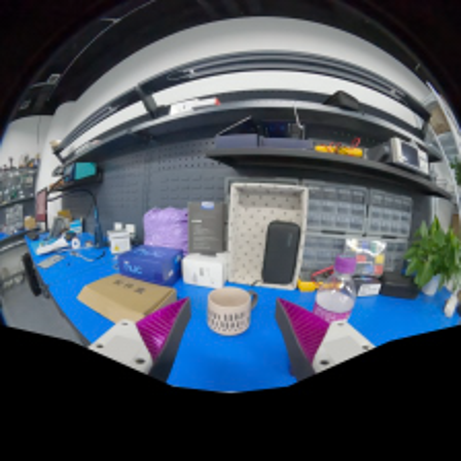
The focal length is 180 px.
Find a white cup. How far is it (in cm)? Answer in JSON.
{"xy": [229, 311], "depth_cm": 33.5}
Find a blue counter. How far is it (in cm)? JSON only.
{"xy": [247, 361], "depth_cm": 27.8}
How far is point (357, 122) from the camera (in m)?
0.483
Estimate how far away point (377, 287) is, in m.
0.446
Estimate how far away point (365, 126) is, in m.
0.487
